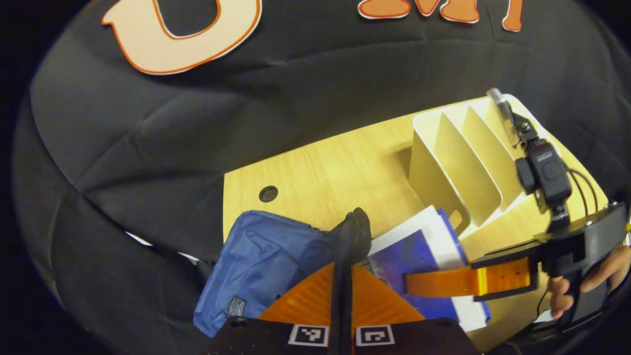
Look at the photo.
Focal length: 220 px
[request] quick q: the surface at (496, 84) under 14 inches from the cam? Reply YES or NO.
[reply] NO
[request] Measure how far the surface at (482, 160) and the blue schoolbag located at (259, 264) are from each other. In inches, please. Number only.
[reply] 21.7
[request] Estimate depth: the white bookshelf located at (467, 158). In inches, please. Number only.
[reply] 14.4
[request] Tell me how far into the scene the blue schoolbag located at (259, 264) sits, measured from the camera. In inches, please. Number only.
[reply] 13.8
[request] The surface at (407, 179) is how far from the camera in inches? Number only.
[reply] 20.7
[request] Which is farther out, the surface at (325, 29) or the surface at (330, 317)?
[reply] surface at (325, 29)
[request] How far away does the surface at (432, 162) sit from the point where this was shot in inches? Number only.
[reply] 14.6
